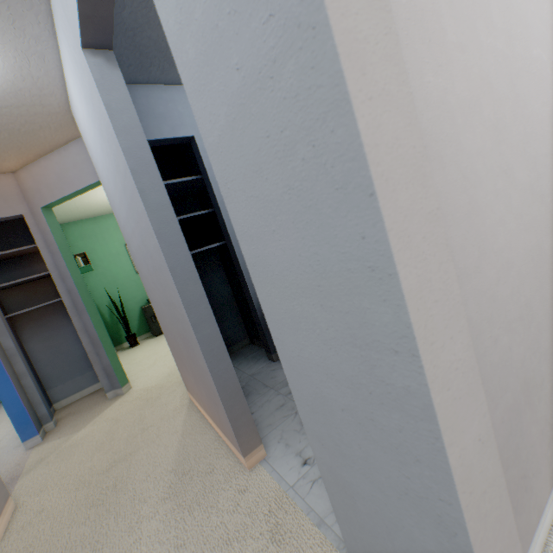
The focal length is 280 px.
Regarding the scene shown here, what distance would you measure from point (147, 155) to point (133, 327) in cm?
498

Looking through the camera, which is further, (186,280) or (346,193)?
(186,280)

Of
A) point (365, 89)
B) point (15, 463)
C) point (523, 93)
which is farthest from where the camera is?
point (15, 463)

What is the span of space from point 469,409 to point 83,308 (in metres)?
3.41

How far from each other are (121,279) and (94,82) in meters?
4.83

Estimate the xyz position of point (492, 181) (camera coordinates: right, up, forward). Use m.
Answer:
(0.60, 0.26, 0.76)

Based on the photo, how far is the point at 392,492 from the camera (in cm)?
48

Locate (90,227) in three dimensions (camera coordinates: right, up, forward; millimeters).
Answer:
(-3465, 908, 5145)

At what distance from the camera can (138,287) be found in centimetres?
552

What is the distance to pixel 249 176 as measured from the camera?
19.3 inches

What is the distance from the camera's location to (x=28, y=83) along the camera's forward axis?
1737mm

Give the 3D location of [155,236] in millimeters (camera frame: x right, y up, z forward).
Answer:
(-555, 185, 1272)

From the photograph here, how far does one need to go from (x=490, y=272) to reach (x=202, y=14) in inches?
33.0

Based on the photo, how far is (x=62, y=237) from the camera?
9.40ft

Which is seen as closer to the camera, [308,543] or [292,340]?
[292,340]

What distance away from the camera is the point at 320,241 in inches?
15.7

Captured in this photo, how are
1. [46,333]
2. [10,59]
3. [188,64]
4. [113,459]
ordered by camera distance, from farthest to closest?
[46,333]
[113,459]
[10,59]
[188,64]

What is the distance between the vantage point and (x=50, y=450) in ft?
7.74

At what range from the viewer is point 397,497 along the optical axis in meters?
0.47

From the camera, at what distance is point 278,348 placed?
0.64m

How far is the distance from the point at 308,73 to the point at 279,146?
100mm

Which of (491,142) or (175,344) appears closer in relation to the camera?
(491,142)

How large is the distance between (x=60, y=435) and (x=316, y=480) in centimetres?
261
